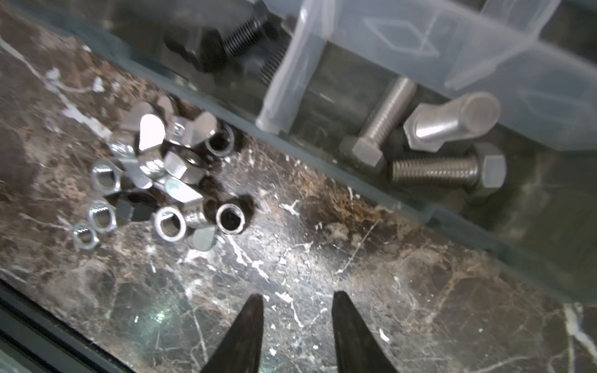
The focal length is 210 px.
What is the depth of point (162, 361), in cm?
17.6
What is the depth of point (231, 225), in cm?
14.4
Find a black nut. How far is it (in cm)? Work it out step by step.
Location: (135, 205)
Edge pixels: (136, 192), (136, 221)
Size in the image = 221 - 192 = 29 px
Physical size ≈ 2.1 cm
Depth = focal length · physical size / size in the image = 210 · 2.1 / 29 = 15.2 cm
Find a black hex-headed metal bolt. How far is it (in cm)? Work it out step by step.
Location: (258, 29)
Edge pixels: (224, 39), (270, 17)
Size in the image = √((270 - 224)² + (39 - 17)²) = 51 px
Physical size ≈ 3.1 cm
Depth = focal length · physical size / size in the image = 210 · 3.1 / 51 = 12.8 cm
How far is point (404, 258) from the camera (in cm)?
14.0
